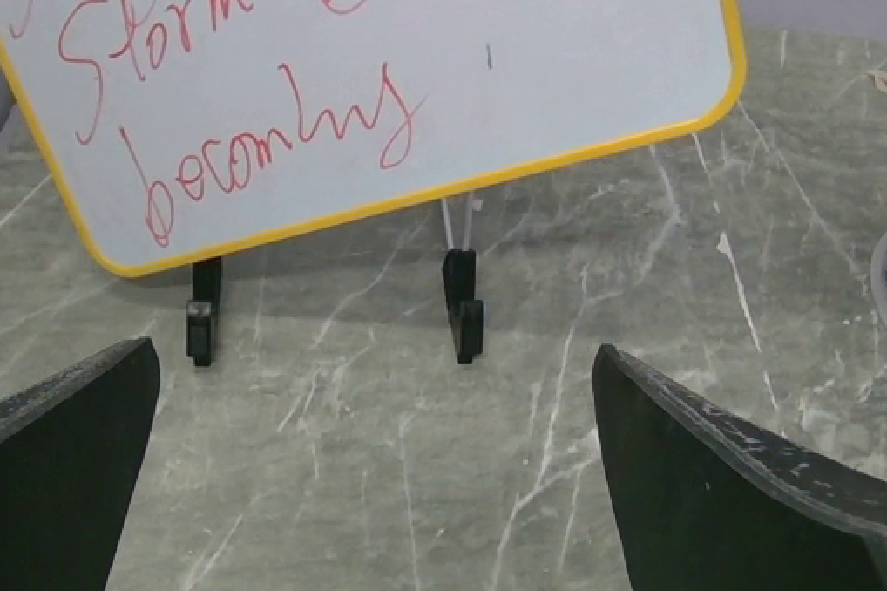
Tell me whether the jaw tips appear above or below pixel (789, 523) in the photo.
above
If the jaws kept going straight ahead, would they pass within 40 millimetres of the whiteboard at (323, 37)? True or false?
false
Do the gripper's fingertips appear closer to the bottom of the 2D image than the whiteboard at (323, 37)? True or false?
true
